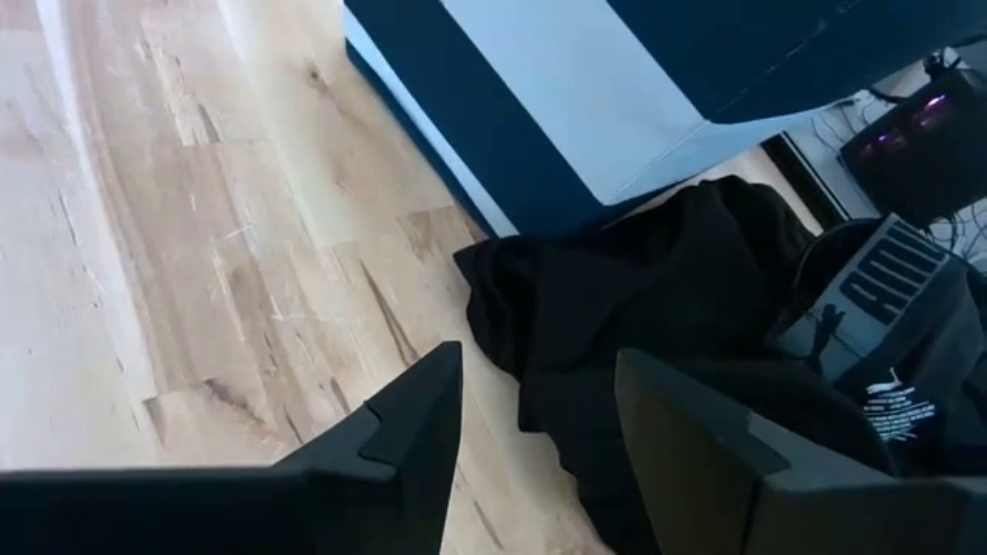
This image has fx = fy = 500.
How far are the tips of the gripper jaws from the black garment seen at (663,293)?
Roughly 14.8 centimetres.
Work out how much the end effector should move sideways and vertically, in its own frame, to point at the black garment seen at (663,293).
Right: 7.0 centimetres / down: 3.5 centimetres.
